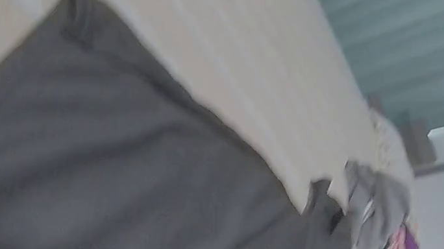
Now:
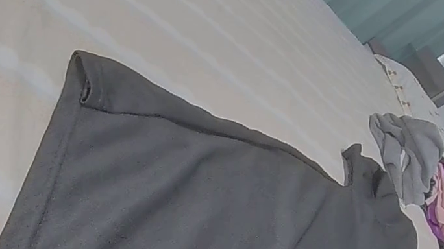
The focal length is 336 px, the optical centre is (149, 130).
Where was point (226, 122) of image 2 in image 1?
[203, 108]
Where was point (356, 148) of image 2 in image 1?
[325, 182]
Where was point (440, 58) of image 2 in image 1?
[431, 133]
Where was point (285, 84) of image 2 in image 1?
[274, 97]
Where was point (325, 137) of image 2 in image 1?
[299, 160]
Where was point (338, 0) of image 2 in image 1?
[351, 47]
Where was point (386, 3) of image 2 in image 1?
[396, 65]
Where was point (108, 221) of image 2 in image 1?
[49, 150]
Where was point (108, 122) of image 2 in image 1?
[82, 58]
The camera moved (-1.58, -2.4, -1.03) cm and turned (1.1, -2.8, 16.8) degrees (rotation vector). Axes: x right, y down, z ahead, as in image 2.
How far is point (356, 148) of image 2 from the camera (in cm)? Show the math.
Same point in image 1: (325, 182)
Lens distortion: too large to triangulate
Depth: about 45.7 cm
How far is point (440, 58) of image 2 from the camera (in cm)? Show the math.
Same point in image 1: (431, 133)
Lens distortion: too large to triangulate
Depth: about 159.2 cm
